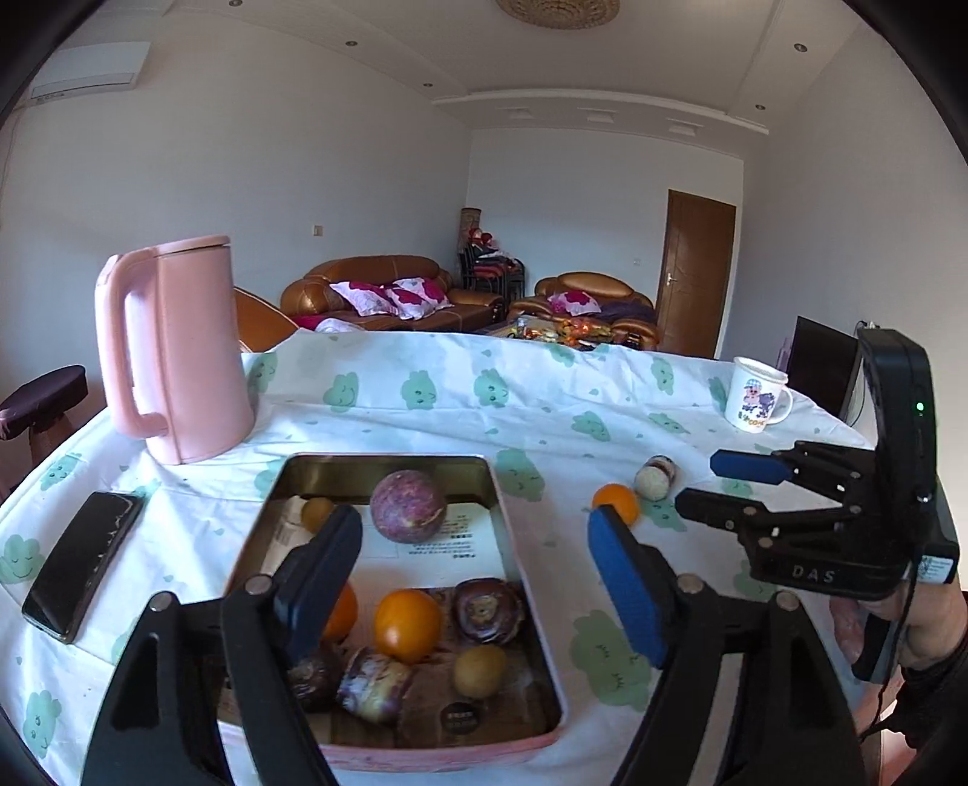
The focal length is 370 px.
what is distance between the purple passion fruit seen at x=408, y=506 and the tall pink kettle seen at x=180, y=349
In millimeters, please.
About 257 millimeters.
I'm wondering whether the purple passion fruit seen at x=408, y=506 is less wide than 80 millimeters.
Yes.
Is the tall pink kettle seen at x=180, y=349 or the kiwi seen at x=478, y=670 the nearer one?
The kiwi.
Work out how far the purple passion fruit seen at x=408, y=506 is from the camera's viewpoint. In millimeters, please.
About 217 millimeters.
